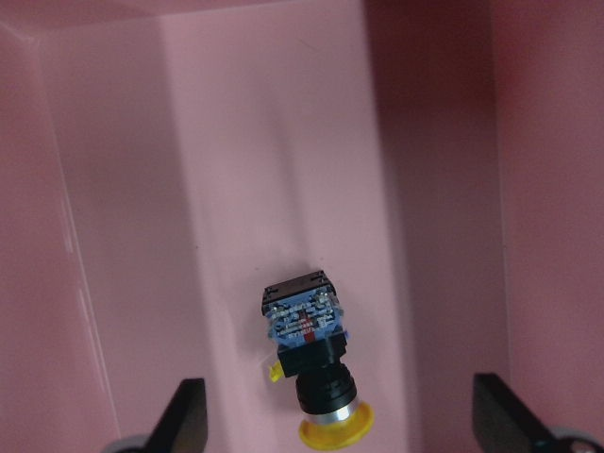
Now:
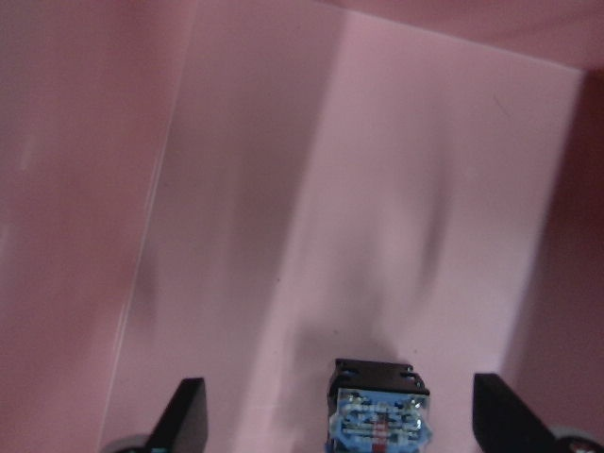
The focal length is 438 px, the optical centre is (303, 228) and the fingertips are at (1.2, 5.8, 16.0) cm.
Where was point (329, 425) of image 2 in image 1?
[268, 335]
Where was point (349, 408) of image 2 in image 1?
[275, 316]
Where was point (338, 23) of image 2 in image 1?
[154, 29]
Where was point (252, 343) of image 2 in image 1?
[198, 301]
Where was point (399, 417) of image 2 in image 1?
[314, 308]
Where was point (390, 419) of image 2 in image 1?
[307, 312]
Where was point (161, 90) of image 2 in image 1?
[39, 139]
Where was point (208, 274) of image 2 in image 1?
[141, 265]
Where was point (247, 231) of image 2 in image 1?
[157, 220]
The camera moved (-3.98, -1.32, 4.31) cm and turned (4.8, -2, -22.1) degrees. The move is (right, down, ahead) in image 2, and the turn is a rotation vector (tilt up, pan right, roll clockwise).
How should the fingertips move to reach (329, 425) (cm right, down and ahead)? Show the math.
Same point in image 1: (268, 335)
Lens distortion: small
Corrected for the turn = (268, 335) rotated by (-4.8, 2, 22.1) degrees = (237, 355)
Disparity in x = 237 - 329 = -92 px
Pixels from centre = 237 - 303 = -66 px
Depth = (focal length · move right - pixels from centre · move ahead) / disparity = (438 · (-3.98) - (-66) · 4.31) / (-92) = (-1743.24 - (-284.46)) / (-92) = -1458.78 / (-92) = 15.9 cm
Right of the camera = (x - centre x) · depth / focal length = (329 - 303) · 15.9 / 438 = 0.9 cm
Down from the camera = (y - centre y) · depth / focal length = (425 - 228) · 15.9 / 438 = 7.2 cm
Offset = (right, down, depth) - fingertips = (0.9, 7.2, 15.9) - (1.2, 5.8, 16.0) = (-0.3, 1.4, -0.1) cm
Between the fingers? maybe
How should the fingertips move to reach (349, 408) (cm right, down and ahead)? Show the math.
Same point in image 1: (275, 316)
Lens distortion: small
Corrected for the turn = (275, 316) rotated by (-4.8, 2, 22.1) degrees = (251, 339)
Disparity in x = 251 - 349 = -98 px
Pixels from centre = 251 - 303 = -52 px
Depth = (focal length · move right - pixels from centre · move ahead) / disparity = (438 · (-3.98) - (-52) · 4.31) / (-98) = (-1743.24 - (-224.12)) / (-98) = -1519.12 / (-98) = 15.5 cm
Right of the camera = (x - centre x) · depth / focal length = (349 - 303) · 15.5 / 438 = 1.6 cm
Down from the camera = (y - centre y) · depth / focal length = (408 - 228) · 15.5 / 438 = 6.4 cm
Offset = (right, down, depth) - fingertips = (1.6, 6.4, 15.5) - (1.2, 5.8, 16.0) = (0.4, 0.6, -0.5) cm
Between the fingers? yes
